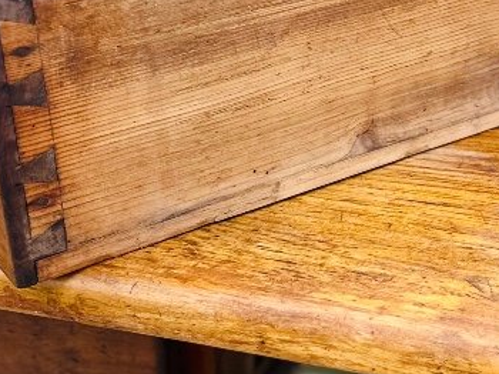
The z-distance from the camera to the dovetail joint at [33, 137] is 0.772 metres.
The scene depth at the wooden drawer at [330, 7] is 0.841 metres.
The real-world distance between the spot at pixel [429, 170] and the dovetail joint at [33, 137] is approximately 0.217 metres.
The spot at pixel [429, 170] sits 0.887 metres from the camera.
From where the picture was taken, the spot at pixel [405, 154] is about 0.897 metres away.
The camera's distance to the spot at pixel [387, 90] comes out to 0.877 metres.
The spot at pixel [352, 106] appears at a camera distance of 0.868 metres.
